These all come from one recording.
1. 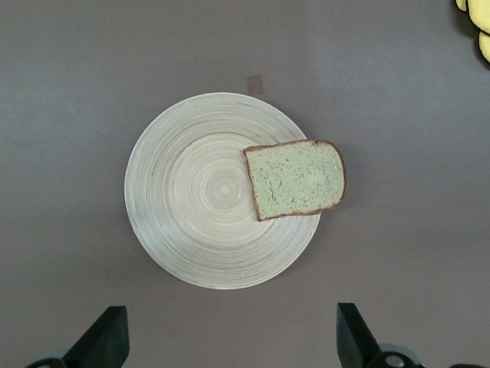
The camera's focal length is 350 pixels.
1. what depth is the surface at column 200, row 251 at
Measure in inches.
22.4 inches
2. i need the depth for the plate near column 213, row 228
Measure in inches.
22.6 inches
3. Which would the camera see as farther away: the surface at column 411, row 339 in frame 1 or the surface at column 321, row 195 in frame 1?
the surface at column 411, row 339 in frame 1
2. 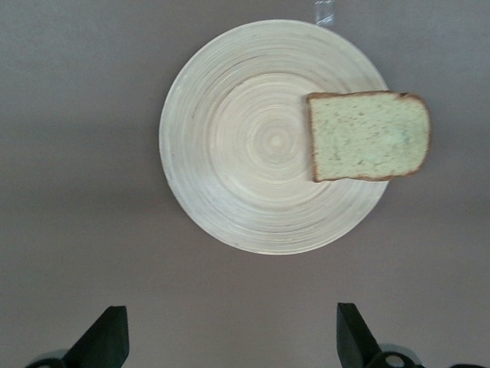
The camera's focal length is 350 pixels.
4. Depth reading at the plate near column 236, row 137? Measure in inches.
18.7 inches
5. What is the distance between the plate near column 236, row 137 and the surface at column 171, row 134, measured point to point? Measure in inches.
3.4 inches
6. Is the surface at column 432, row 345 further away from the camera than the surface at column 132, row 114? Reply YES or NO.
YES
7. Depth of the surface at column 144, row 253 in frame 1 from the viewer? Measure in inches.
23.4 inches
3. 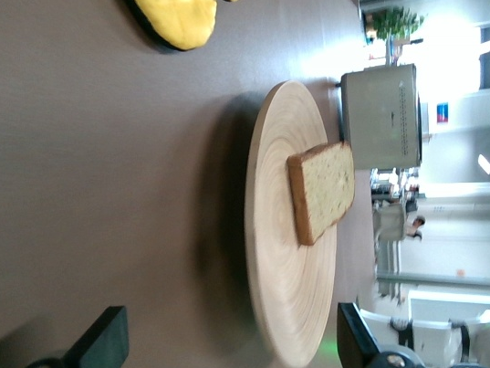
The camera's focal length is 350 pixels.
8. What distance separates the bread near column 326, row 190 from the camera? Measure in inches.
17.2 inches
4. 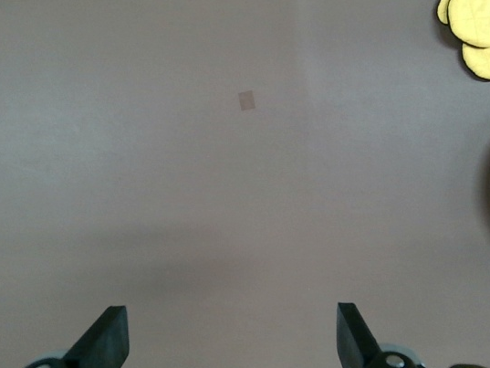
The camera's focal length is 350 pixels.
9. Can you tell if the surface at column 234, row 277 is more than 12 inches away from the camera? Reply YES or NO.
YES
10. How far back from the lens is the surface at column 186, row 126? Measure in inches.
23.1 inches
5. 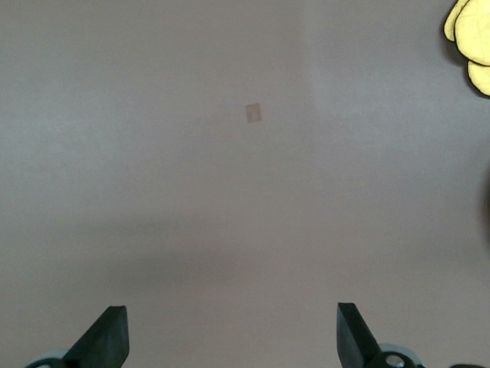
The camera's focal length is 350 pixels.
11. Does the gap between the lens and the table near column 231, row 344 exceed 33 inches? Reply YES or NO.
NO
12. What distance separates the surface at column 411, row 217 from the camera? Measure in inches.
22.7 inches
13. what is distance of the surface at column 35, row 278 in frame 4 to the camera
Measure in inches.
24.6 inches
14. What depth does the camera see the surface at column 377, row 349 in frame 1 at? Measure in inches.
4.5 inches
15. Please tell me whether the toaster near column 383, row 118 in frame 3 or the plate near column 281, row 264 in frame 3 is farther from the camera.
the toaster
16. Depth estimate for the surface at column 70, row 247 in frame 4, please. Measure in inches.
24.3 inches
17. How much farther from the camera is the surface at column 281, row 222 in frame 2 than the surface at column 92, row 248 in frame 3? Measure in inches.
12.4 inches
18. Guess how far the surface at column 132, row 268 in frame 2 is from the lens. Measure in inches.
21.4 inches
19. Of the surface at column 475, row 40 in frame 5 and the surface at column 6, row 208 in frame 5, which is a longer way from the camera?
the surface at column 6, row 208 in frame 5
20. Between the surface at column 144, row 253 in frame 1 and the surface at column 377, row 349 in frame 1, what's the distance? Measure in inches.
20.8 inches
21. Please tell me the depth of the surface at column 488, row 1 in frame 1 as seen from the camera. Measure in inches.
19.4 inches
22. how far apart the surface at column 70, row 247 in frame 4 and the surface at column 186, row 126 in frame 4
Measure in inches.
11.4 inches
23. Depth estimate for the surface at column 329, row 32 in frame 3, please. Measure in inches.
31.3 inches
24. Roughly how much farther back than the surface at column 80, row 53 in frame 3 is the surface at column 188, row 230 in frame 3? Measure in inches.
3.1 inches
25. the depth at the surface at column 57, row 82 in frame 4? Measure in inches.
23.5 inches
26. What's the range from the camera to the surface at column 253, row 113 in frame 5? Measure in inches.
22.9 inches
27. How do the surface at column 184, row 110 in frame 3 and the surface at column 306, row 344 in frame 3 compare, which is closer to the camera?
the surface at column 184, row 110 in frame 3
